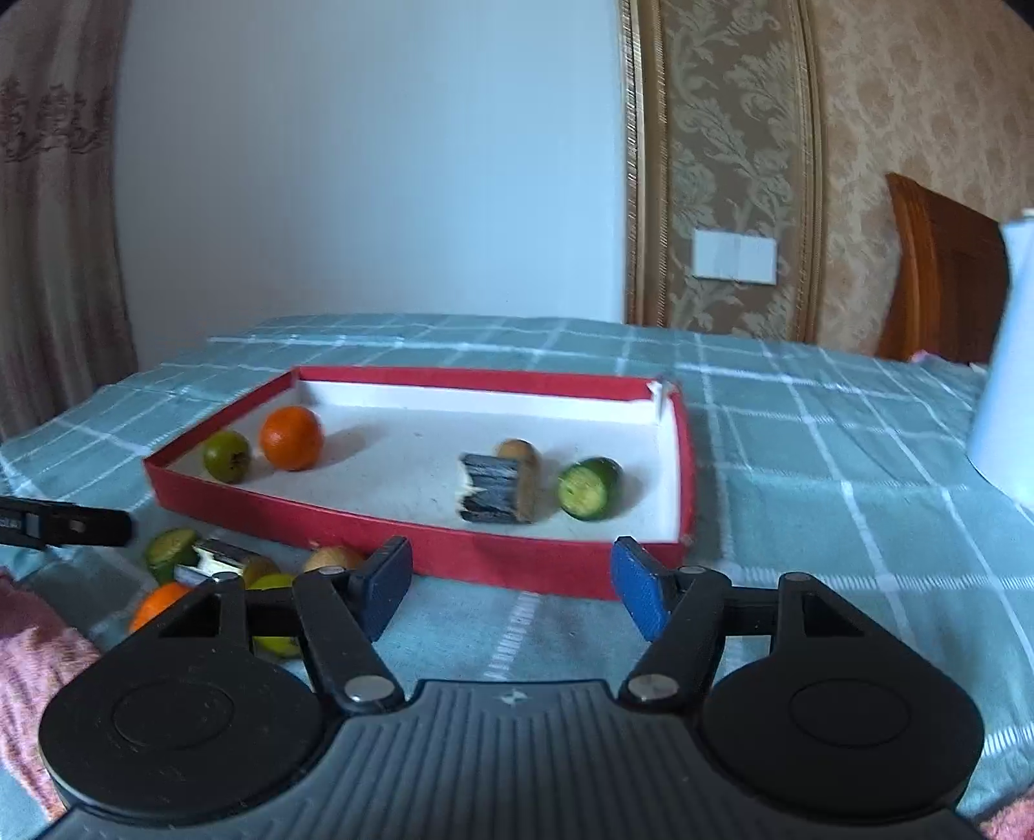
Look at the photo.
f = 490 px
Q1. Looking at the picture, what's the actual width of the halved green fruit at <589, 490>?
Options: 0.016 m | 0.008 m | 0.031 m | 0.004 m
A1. 0.031 m

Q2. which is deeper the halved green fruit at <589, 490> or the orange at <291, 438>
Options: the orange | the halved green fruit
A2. the orange

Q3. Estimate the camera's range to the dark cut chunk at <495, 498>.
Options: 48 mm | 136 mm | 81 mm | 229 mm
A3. 229 mm

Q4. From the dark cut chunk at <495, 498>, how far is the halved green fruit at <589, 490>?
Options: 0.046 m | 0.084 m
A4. 0.046 m

